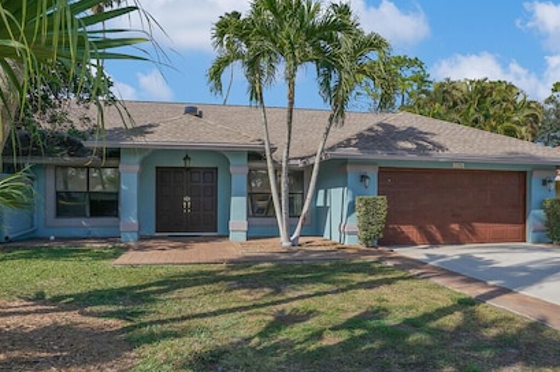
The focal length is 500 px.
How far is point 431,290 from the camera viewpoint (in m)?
8.49

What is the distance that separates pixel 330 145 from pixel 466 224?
4882 mm

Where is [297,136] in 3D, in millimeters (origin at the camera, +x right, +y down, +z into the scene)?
(675, -1847, 18531)

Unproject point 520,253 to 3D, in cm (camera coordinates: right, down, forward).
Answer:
(641, 181, 1298)

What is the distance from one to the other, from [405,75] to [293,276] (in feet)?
112

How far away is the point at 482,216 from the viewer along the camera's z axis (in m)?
15.3

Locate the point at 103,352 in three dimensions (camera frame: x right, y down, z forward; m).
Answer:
(-1.91, 1.80, 5.33)

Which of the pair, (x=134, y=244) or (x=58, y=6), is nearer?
(x=58, y=6)

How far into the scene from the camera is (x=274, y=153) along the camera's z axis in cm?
1636

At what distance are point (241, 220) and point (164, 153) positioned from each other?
337cm

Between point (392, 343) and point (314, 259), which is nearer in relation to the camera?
point (392, 343)

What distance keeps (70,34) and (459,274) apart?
950 centimetres

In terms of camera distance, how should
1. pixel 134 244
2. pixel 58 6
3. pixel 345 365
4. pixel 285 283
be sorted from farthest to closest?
pixel 134 244, pixel 285 283, pixel 345 365, pixel 58 6

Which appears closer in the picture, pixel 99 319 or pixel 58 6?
pixel 58 6

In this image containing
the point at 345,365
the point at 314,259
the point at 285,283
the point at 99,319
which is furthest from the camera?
the point at 314,259

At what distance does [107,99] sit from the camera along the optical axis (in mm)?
2506

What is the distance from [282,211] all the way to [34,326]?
8.10 m

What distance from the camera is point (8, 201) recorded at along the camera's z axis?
663 centimetres

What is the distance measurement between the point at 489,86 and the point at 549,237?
18770 mm

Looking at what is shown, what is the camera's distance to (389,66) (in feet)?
40.0

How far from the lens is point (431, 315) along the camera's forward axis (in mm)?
6887

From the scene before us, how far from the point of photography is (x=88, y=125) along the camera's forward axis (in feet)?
50.1

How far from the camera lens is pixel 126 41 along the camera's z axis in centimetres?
258
